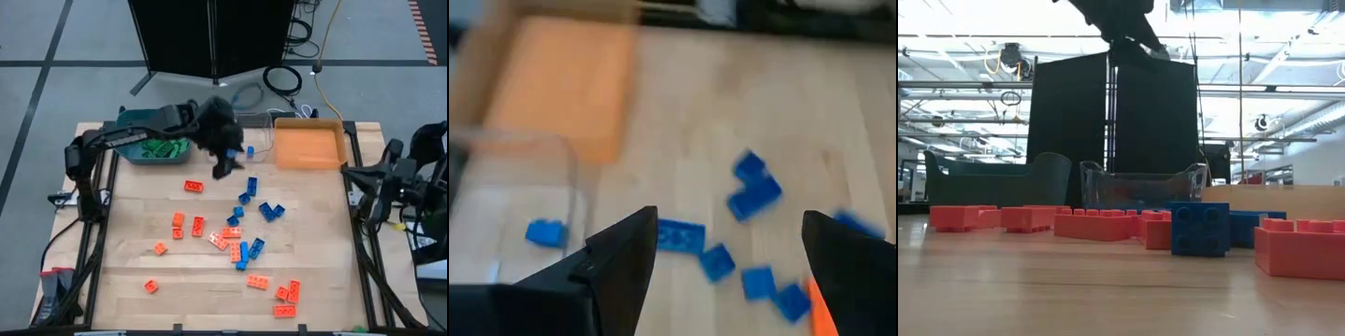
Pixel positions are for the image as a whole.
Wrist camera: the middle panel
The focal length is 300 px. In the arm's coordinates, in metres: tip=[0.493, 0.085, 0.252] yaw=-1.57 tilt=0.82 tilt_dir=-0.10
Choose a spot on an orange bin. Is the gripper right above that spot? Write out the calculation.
Orange bin: at (561, 80)
Going straight down, the gripper lands at: (695, 290)
Gap right in the picture ≈ -0.193 m
Gap up in the picture ≈ 0.269 m
Picture right, in the arm's axes = (cos(yaw), sin(yaw)) = (cos(-1.57), sin(-1.57)) = (0.001, -1.000)
Picture up, in the arm's axes = (-sin(yaw), cos(yaw)) = (1.000, 0.001)
Move = gap right × picture right + gap up × picture up = -0.193 × (0.001, -1.000) + 0.269 × (1.000, 0.001) = (0.269, 0.193) m
Goal = tip + move = (0.493, 0.085) + (0.269, 0.193) = (0.762, 0.278) m
Length of the move = √(0.269² + 0.193²) = 0.331 m
Lined up (within 0.02 m)? 0.331 ≥ 0.02, so no
